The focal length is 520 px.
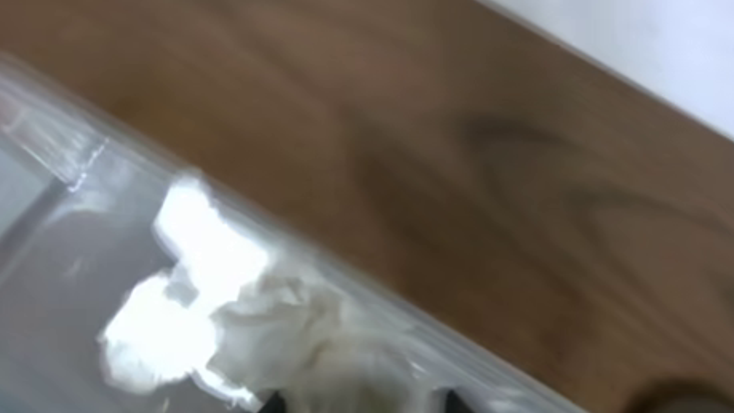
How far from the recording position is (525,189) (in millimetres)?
330

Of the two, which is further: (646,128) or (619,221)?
(646,128)

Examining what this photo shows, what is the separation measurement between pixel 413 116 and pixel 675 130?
0.595ft

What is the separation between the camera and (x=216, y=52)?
0.340 m

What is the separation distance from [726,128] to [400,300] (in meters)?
0.254

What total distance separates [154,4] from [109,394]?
247 millimetres

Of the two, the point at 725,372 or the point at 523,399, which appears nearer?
the point at 523,399

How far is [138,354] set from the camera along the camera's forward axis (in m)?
0.266

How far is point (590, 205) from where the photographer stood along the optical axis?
332 millimetres

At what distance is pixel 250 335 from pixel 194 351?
3.0cm

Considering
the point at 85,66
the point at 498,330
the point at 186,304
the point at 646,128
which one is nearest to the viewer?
the point at 186,304

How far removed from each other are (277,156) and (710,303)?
282 millimetres

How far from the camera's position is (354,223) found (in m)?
0.310

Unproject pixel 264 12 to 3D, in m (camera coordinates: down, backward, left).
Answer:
(-0.130, -0.354, 0.069)

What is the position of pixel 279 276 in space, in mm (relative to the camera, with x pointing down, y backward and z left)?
(39, -288, 49)

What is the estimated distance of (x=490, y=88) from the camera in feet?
1.157

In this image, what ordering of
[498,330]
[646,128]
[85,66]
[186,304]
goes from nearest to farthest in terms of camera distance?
[186,304], [498,330], [85,66], [646,128]

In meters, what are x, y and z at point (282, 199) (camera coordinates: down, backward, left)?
(-0.004, -0.310, 0.051)

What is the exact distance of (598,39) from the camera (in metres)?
0.350

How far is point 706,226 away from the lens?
13.21 inches

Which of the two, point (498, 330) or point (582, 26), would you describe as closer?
point (498, 330)

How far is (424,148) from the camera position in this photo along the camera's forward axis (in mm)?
332

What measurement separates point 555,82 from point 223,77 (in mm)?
222
